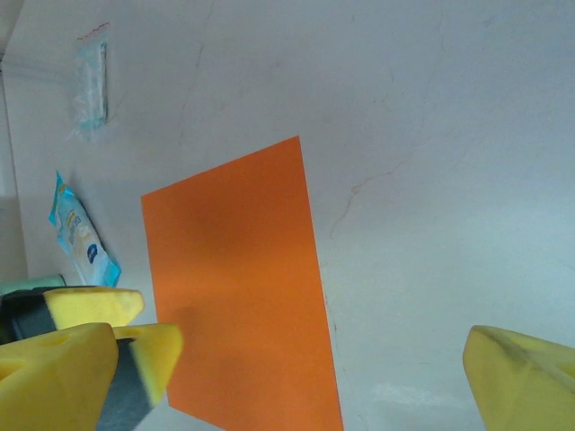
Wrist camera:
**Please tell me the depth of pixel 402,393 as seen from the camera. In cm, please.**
The estimated depth of pixel 402,393 from the camera is 17 cm.

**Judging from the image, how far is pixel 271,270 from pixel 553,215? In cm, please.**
Going straight from pixel 271,270 to pixel 553,215 covers 15 cm.

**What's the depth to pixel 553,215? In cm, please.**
Pixel 553,215 has a depth from the camera of 13 cm.

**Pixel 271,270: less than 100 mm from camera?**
no

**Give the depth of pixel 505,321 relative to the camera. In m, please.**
The distance between the lens and pixel 505,321 is 0.14 m.

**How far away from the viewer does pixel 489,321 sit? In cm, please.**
The range from the camera to pixel 489,321 is 14 cm.

